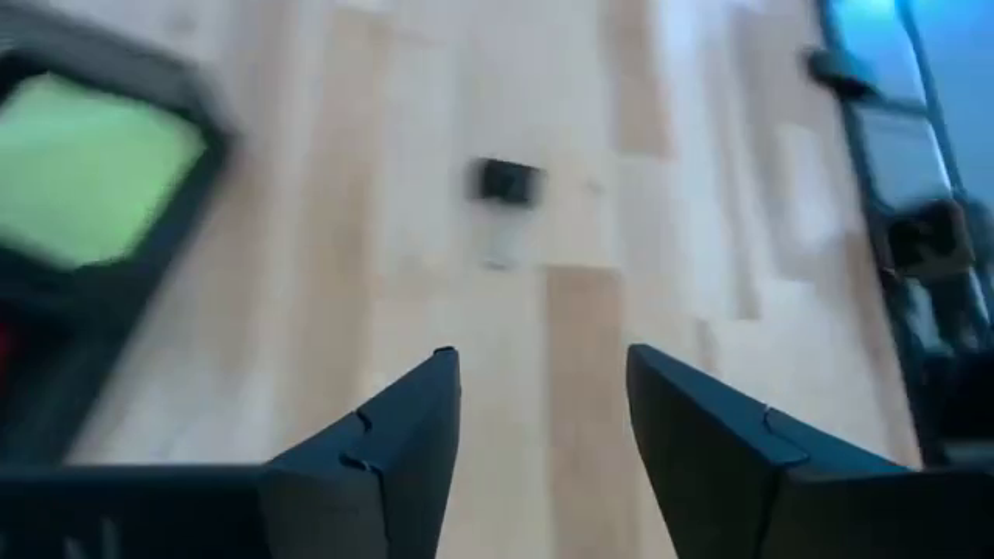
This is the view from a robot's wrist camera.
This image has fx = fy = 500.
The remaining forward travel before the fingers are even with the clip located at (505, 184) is 0.172 m.
